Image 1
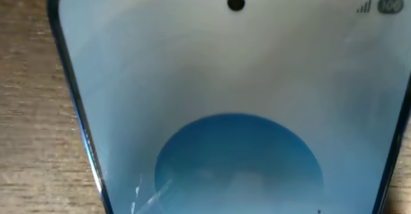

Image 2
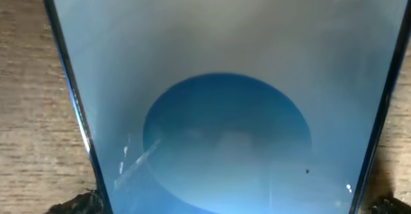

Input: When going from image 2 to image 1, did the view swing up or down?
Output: Up
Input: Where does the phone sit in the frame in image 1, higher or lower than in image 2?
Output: Lower
